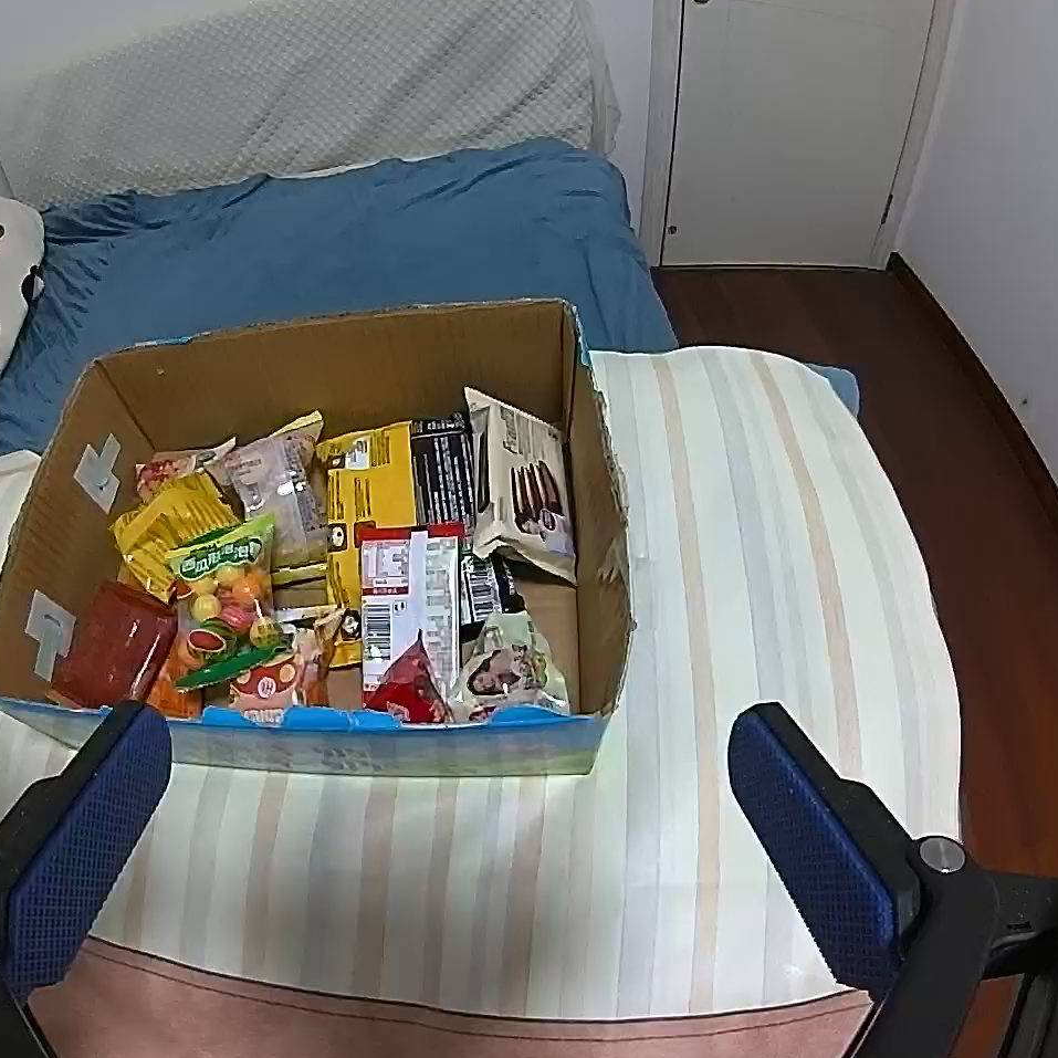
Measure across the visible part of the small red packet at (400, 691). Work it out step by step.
Actual size ~ 4.8 cm
Opposite edges: (363, 705), (436, 678)
Size in the image = sqrt((436 - 363)**2 + (705 - 678)**2) = 78 px
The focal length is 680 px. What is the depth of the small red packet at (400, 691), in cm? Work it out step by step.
Depth = focal length * actual size / size in the image = 680 * 4.8 / 78 = 41.8 cm
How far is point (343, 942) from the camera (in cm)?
34.5
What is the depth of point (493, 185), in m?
1.526
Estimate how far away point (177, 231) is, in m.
1.519
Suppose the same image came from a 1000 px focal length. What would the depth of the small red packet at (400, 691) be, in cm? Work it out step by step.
Depth = focal length * actual size / size in the image = 1000 * 4.8 / 78 = 61.5 cm
